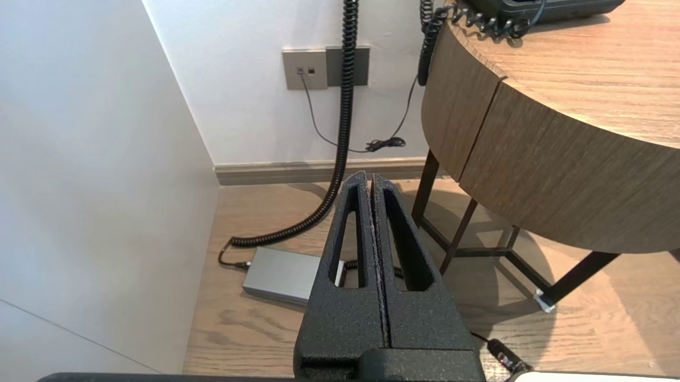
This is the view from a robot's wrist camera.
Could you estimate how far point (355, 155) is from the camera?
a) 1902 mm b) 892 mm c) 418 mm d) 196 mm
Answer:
b)
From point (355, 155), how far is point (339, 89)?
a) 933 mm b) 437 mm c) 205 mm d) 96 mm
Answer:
c)
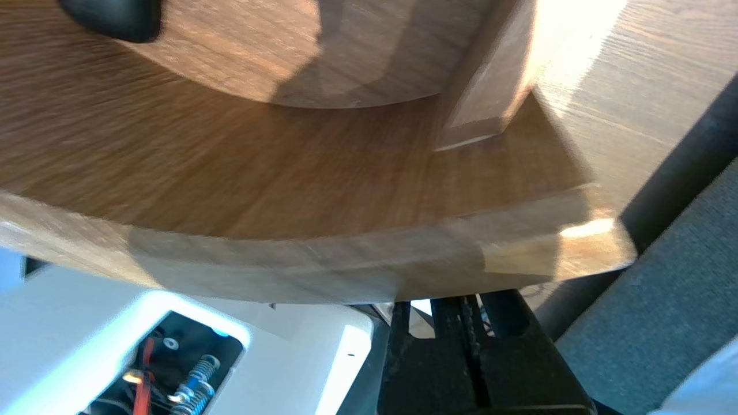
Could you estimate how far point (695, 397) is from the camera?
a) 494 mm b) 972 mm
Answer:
a)
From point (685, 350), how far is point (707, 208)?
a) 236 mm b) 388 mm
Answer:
a)
